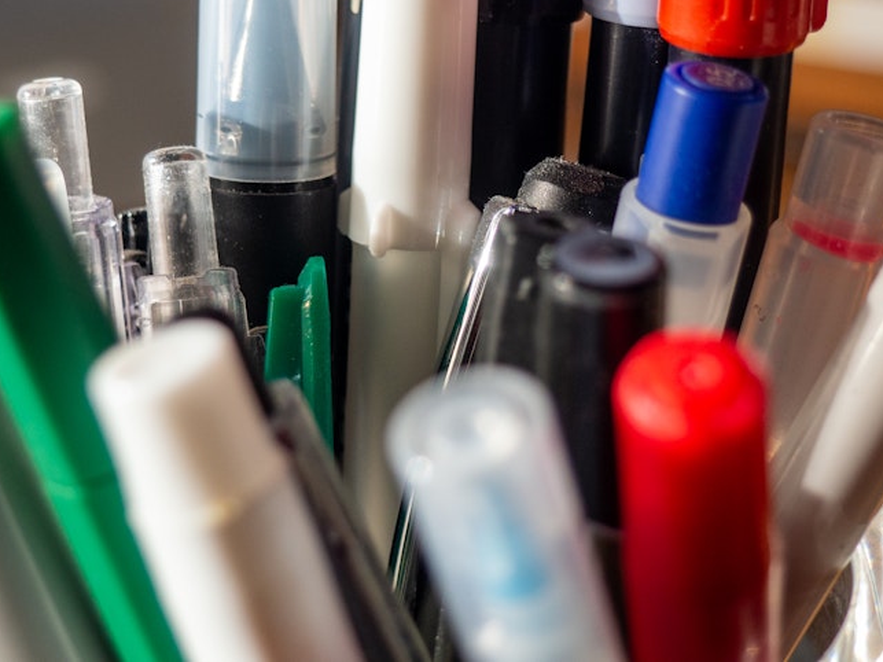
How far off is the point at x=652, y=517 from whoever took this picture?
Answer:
12.2 cm from the camera.
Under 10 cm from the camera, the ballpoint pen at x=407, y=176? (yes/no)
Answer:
No.
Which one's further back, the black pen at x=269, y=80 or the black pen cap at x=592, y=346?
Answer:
The black pen lies farther out.
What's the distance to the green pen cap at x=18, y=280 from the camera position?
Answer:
Looks like 12.4 cm.
